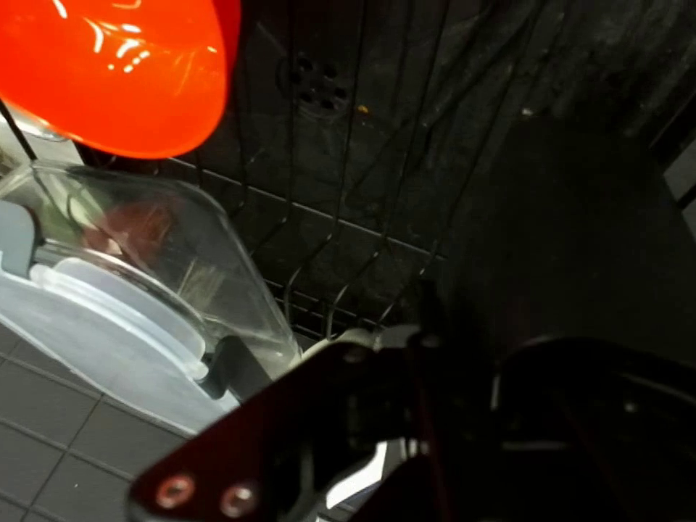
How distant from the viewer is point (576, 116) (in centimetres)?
21.0

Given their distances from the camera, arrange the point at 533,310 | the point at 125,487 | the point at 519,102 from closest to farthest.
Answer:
the point at 533,310 → the point at 519,102 → the point at 125,487

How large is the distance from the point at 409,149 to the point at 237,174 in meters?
0.110

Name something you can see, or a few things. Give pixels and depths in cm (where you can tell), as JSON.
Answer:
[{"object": "clear container", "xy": [160, 240]}, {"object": "orange-red bowl", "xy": [96, 65], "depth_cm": 20.2}]

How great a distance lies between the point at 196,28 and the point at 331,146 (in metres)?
0.091

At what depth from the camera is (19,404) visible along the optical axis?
0.471 meters

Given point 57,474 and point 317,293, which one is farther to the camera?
point 57,474

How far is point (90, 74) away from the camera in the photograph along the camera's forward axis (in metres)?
0.202

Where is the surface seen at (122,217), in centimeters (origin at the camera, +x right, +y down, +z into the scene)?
(-8.9, -1.7, 21.1)

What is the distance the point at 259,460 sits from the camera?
8.9 centimetres

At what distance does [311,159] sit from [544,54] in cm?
12.7

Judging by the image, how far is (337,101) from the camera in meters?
0.249

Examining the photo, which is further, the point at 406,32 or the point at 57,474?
the point at 57,474

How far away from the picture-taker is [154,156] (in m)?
0.203

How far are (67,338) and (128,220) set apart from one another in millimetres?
84

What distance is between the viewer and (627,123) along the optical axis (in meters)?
0.206

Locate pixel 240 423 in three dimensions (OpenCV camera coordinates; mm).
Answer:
(-19, 29, 97)

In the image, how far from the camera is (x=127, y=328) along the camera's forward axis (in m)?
0.193
